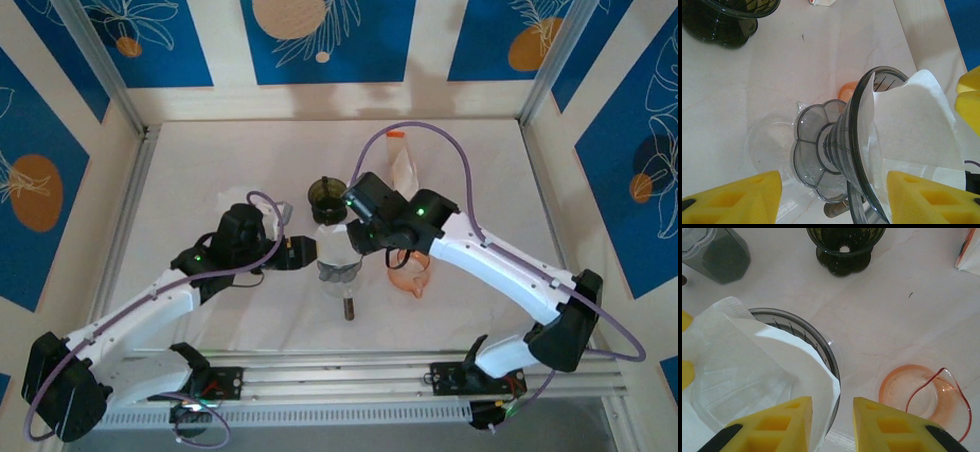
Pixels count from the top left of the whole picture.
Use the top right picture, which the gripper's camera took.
Prompt: Report the point-to-point distance between the spot at pixel (835, 132) and the dripper at (822, 159).
Response: About 1.6 inches

Prompt: Say the depth of the spot at pixel (807, 28).
Response: About 13.5 inches

Prompt: What's the range from the camera to the spot at pixel (775, 205)?
Response: About 3.4 inches

Prompt: Tell me the distance between the camera and the spot at pixel (764, 106).
Response: About 10.1 inches

Prompt: Tell me if the spot at pixel (766, 182) is beyond 1.6 inches from the camera. (Y/N)
Response: Y

Prompt: Hey, which is nearer the camera, the dripper at (822, 159) or the spot at pixel (823, 45)?
Response: The dripper at (822, 159)

Prompt: Depth of the spot at pixel (960, 84) from the viewer?
Response: About 5.7 inches

Prompt: How long would a straight line from the spot at pixel (807, 28) to the spot at pixel (960, 84) be?
Response: About 11.0 inches

